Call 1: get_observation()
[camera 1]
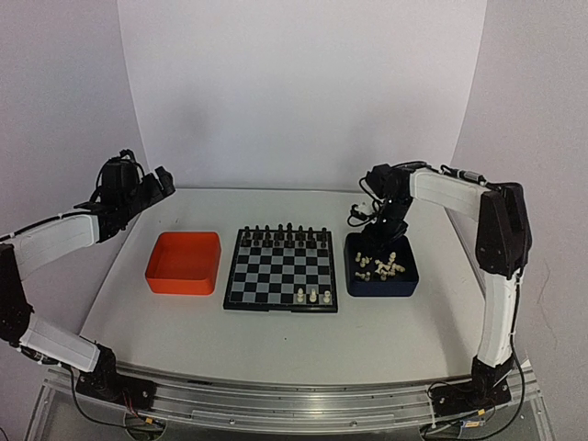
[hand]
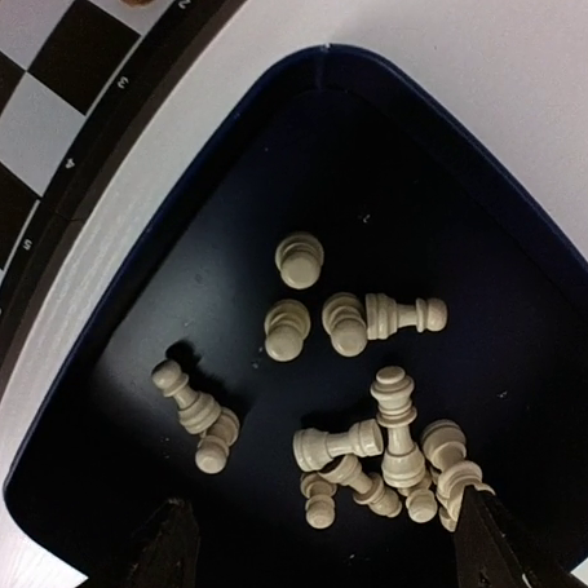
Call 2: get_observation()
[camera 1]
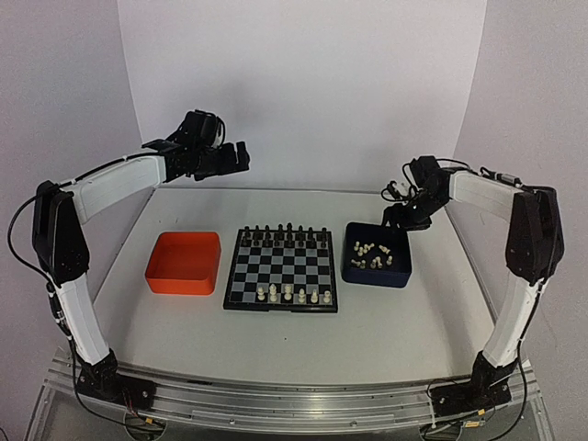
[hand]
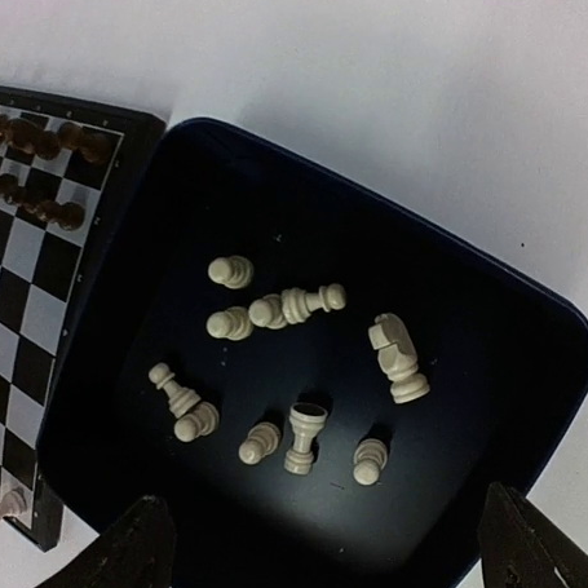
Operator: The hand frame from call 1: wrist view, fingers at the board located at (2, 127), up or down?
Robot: up
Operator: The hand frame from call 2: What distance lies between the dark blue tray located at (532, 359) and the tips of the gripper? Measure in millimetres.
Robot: 132 mm
